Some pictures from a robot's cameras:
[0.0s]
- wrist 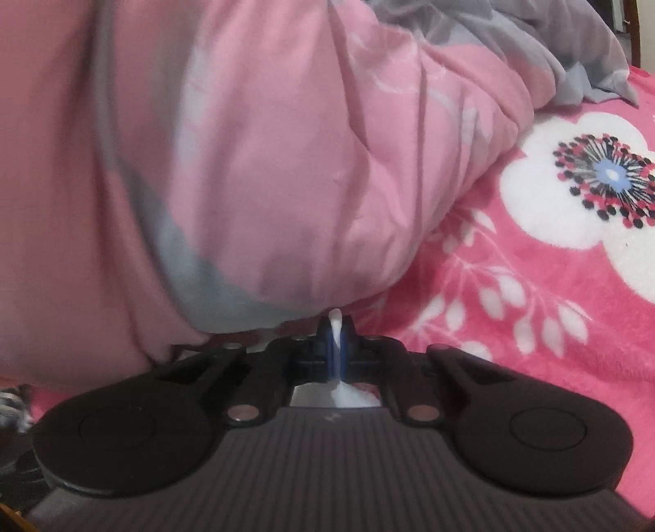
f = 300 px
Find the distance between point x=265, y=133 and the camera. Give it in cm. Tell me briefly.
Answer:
Approximately 10.7 cm.
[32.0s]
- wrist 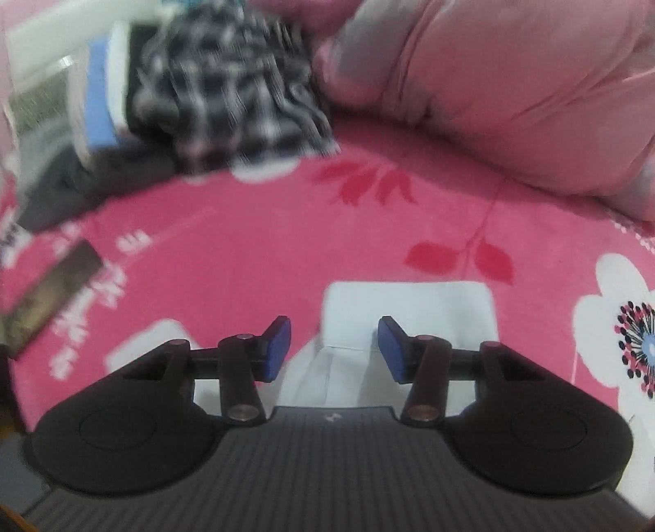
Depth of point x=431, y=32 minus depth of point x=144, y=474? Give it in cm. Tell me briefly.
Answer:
Close to 19.6 cm.
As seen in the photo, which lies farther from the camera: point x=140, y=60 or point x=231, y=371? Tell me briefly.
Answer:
Point x=140, y=60.
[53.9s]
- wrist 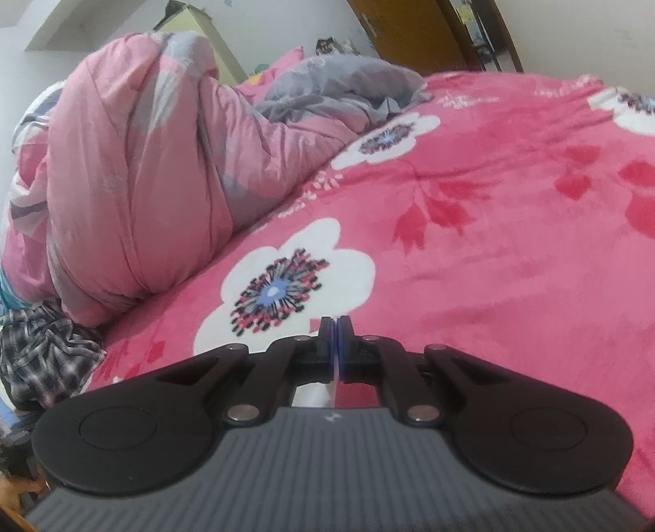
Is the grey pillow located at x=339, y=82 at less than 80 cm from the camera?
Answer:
Yes.
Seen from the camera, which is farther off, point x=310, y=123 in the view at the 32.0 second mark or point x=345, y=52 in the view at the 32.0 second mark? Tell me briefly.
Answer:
Point x=310, y=123 in the view at the 32.0 second mark lies farther out.
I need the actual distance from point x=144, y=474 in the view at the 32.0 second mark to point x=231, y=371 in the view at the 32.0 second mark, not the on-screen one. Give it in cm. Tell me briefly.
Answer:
I'd say 4.1 cm.
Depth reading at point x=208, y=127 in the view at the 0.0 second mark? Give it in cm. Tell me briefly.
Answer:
Looks like 9.7 cm.
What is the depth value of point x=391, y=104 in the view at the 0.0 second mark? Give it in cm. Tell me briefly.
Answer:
It's 13.0 cm away.
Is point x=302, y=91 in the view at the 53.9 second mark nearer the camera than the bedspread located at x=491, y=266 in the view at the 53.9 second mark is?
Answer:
No.
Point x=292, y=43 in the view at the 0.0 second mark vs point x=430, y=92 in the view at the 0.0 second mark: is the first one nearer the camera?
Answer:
Yes.
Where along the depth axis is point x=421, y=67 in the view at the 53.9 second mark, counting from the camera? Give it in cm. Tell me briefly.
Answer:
Estimated at 192.0 cm.
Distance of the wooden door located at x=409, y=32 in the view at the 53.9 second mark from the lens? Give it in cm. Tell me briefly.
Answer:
Looks like 177.9 cm.
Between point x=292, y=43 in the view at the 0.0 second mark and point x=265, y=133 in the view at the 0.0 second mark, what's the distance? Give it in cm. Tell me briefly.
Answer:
Straight line: 4.3 cm.
